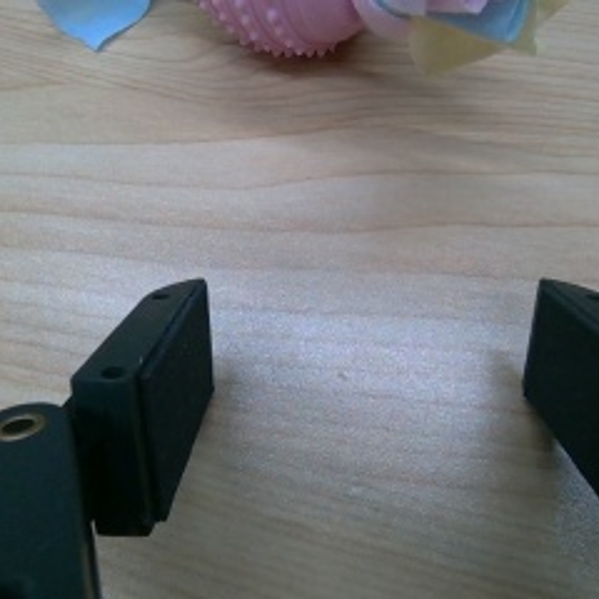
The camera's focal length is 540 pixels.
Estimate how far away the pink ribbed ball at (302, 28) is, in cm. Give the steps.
True size ≈ 3.5 cm
Edge pixels: (225, 28), (360, 28)
Size in the image = 360 − 225 = 135 px
Distance = focal length × true size / size in the image = 540 × 3.5 / 135 = 14.0 cm
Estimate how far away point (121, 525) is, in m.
0.07
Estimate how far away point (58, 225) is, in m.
0.12
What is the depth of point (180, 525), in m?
0.09
